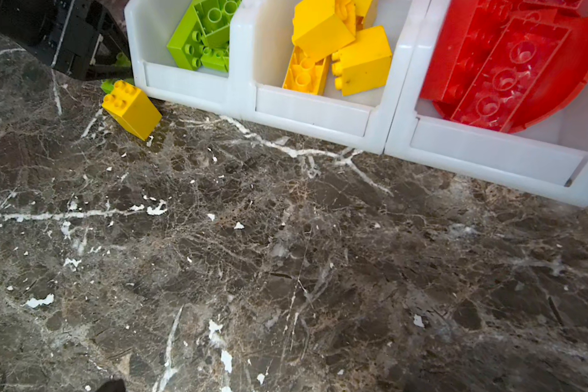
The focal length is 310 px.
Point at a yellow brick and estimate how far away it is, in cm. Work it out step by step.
Position in the image: (132, 108)
Endpoints: (120, 124), (145, 93)
Apparent size = √((145 - 120)² + (124 - 93)²) = 40 px
Physical size ≈ 3.6 cm
Depth = focal length · physical size / apparent size = 310 · 3.6 / 40 = 27.9 cm
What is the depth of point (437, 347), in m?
0.20
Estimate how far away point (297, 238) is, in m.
0.24
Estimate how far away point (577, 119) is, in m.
0.20
